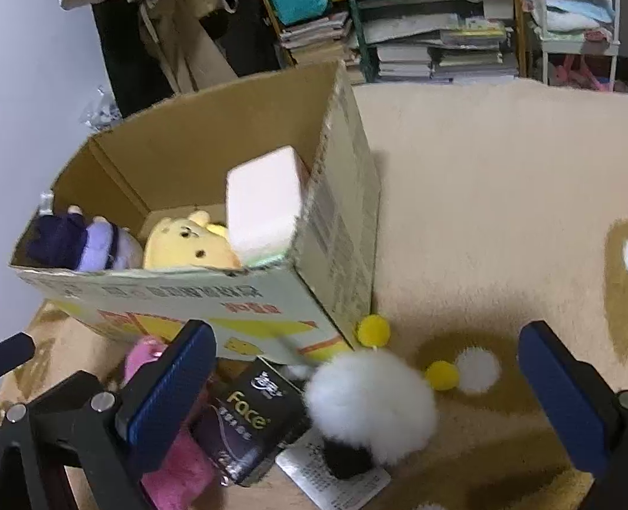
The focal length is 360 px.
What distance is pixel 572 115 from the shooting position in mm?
257

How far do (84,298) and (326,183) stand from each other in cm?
16.4

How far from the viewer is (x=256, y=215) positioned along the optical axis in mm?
217

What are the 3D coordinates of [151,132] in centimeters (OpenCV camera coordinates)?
(-13.5, -9.5, 26.3)

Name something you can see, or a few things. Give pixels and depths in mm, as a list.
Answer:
- pink bear (174, 476): 153 mm
- box (344, 205): 174 mm
- fluffy toy (371, 407): 145 mm

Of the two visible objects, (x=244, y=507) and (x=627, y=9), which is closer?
(x=244, y=507)

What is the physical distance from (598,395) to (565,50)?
0.849m

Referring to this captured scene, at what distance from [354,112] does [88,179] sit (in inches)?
9.66

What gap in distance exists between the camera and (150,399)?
0.242 feet

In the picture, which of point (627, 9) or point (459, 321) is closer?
point (459, 321)

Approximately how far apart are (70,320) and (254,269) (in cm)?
33.3

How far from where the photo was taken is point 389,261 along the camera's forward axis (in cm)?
23.7

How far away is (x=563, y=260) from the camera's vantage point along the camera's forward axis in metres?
0.186

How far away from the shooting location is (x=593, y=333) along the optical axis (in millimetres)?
153

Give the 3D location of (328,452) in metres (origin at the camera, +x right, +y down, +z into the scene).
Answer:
(0.004, 0.095, 0.156)

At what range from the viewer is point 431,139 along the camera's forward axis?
297 millimetres

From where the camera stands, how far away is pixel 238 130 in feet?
0.817

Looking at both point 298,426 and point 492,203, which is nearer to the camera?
point 298,426
